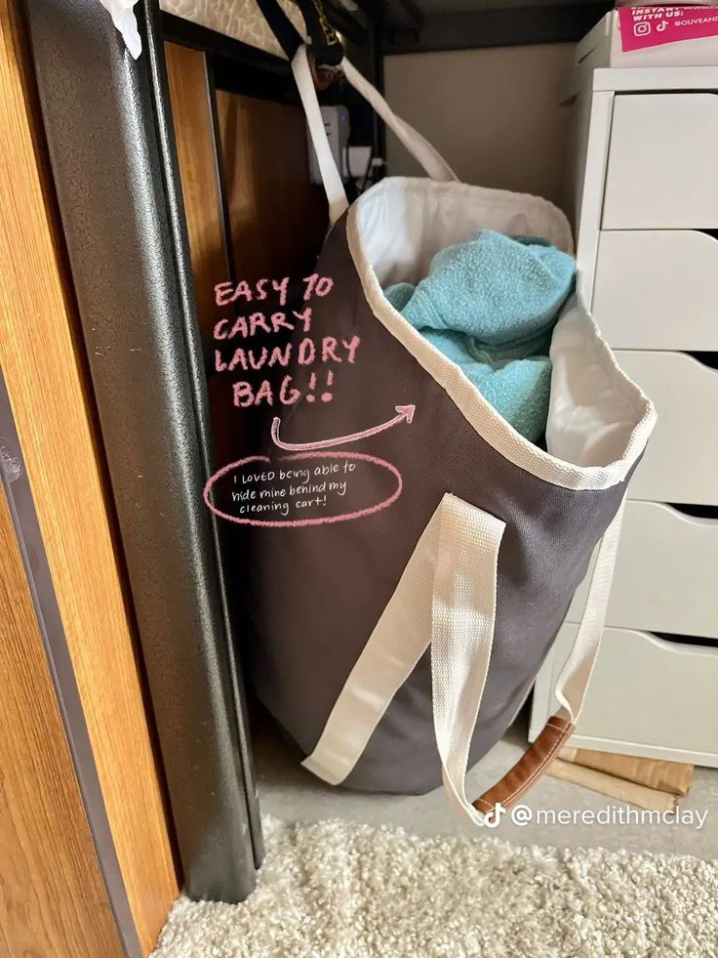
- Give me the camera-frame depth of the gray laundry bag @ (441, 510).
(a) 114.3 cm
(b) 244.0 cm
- a
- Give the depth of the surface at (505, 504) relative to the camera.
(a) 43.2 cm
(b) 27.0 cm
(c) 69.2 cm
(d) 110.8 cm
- d
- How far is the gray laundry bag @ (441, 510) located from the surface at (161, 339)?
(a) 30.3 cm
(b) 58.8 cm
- a
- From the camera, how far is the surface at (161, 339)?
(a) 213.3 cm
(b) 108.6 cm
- b
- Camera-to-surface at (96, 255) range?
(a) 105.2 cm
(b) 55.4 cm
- a
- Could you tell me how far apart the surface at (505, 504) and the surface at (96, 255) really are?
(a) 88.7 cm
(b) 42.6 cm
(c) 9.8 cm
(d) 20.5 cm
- b
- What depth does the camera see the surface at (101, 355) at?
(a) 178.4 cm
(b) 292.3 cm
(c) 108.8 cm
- c
